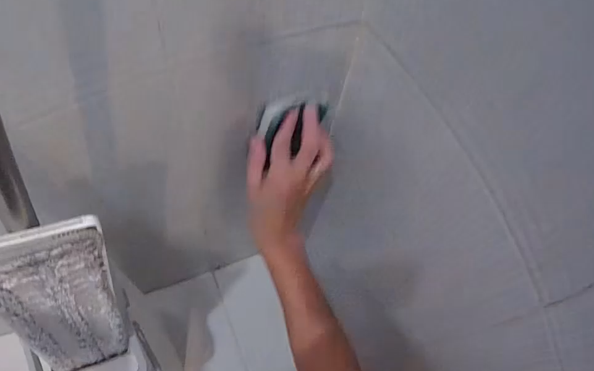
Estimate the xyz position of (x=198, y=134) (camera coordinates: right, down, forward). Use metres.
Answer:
(-0.098, -0.052, 0.373)

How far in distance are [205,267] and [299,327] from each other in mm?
421

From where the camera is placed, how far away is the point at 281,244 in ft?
1.360

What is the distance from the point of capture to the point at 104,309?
273 mm

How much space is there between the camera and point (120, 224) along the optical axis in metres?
0.436

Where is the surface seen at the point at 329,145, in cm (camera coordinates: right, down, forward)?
(3.7, -4.4, 42.4)

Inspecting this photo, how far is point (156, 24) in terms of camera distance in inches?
9.27

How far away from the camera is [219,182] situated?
1.604ft

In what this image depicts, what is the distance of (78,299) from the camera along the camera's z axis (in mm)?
242

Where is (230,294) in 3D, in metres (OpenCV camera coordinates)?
(-0.133, 0.230, 0.770)

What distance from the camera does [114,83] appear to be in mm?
260

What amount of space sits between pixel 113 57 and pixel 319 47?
19.0 centimetres

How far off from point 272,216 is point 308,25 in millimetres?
201

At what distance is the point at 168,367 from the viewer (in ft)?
2.203

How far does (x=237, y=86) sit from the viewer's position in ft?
1.106
